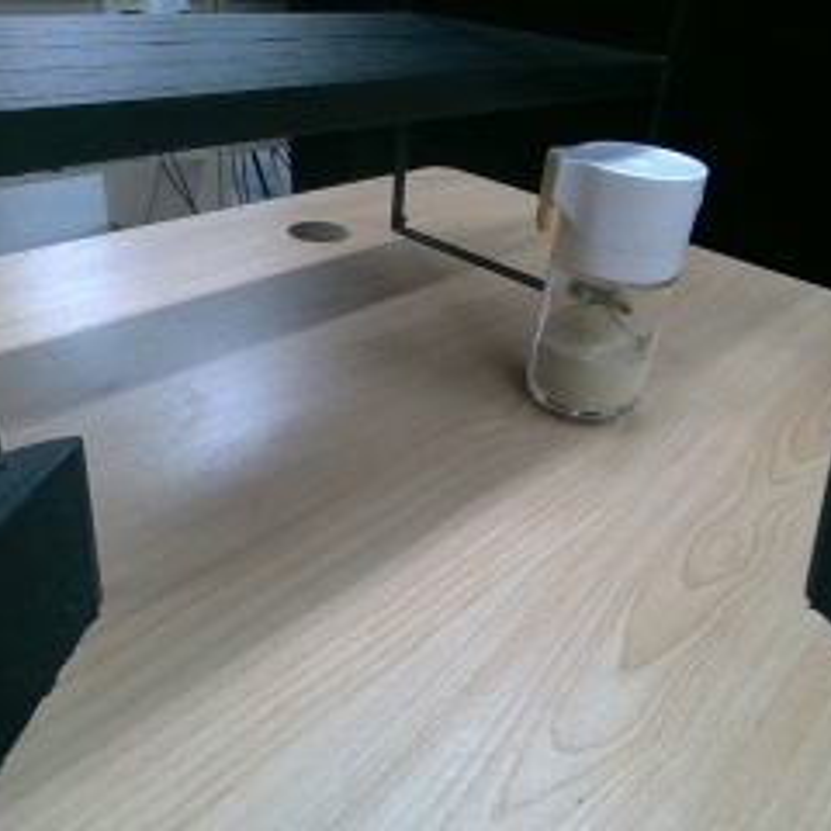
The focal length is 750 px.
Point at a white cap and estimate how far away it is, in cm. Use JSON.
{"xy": [621, 188], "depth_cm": 37.8}
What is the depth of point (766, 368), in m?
0.580
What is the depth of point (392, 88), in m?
0.325
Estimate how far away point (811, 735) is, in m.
0.293
